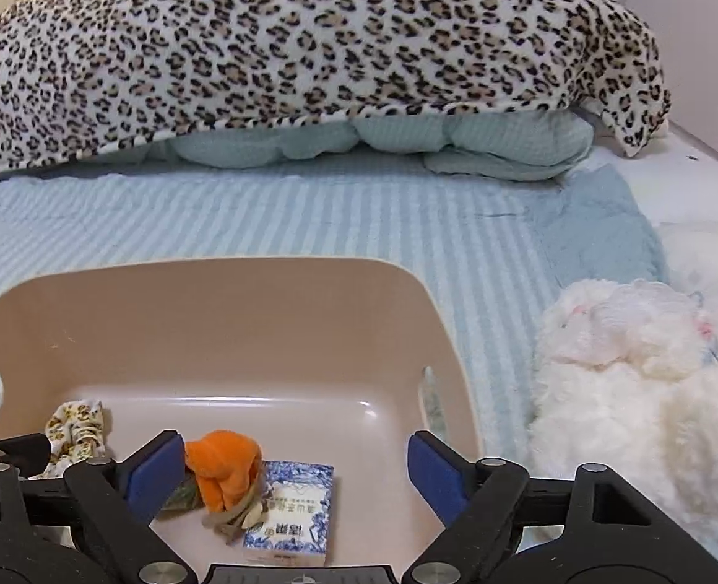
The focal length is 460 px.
Where in the image can you see the striped blue bedspread? Answer: (244, 219)
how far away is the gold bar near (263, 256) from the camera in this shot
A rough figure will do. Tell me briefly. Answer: I don't see a gold bar.
Depth of the beige basin near (207, 300) from the viewer? A rough figure will do. Tell me briefly. Answer: It's roughly 30 centimetres from the lens.
